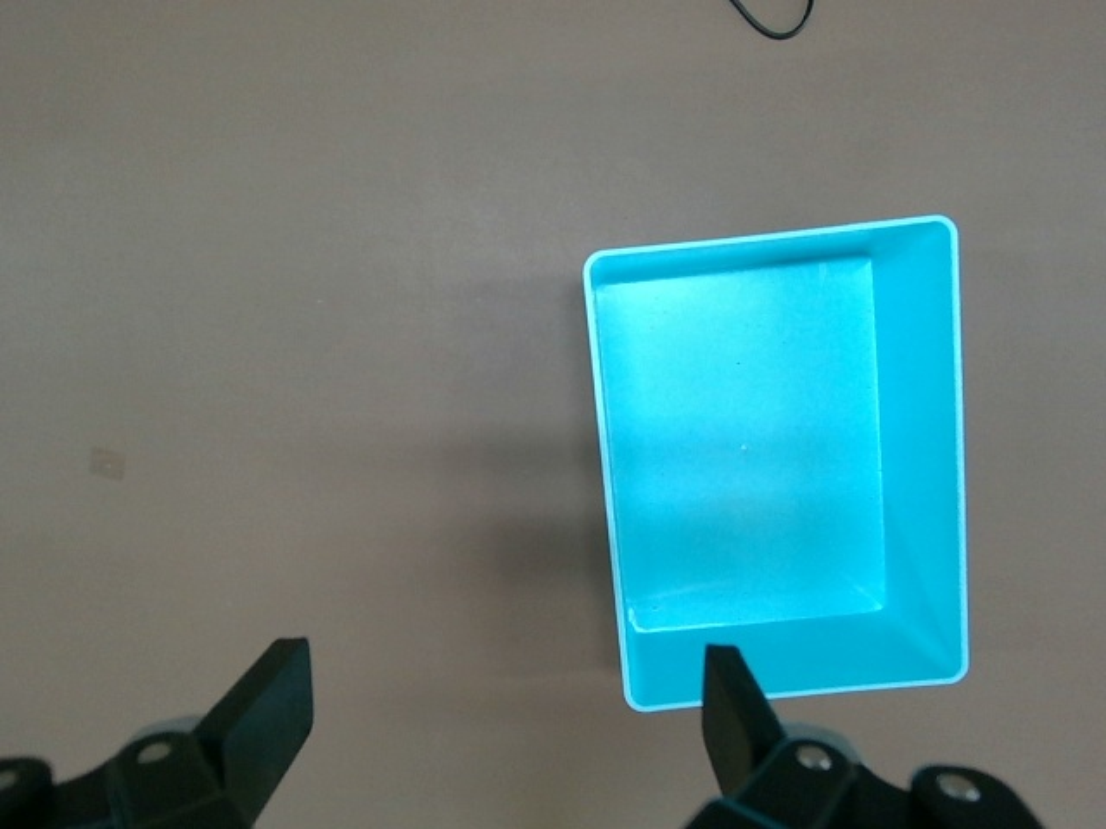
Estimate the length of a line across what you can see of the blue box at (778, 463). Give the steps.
Actual size ≈ 25.9 cm
Edges: (604, 480), (962, 447)
Apparent size = √((962 − 604)² + (480 − 447)²) = 360 px
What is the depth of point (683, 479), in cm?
55.3
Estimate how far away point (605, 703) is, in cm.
57.8
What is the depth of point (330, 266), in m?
0.54
